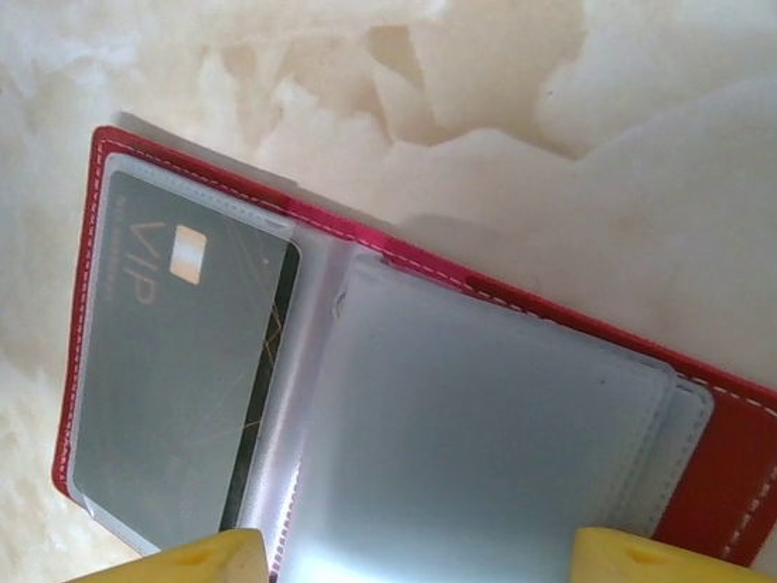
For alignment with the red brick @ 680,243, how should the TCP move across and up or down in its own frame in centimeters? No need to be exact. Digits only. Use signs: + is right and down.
not in view
How far is the card holder @ 756,439 from my fingertips in centimeters? No need to be exact. Digits only.
6
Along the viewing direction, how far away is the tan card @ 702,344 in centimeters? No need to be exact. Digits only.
no tan card in this image
Find a dark credit card. Give the pixel, then the depth in centimeters.
176,375, 13 centimeters
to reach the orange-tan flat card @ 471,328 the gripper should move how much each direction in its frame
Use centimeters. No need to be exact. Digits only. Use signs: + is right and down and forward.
not visible
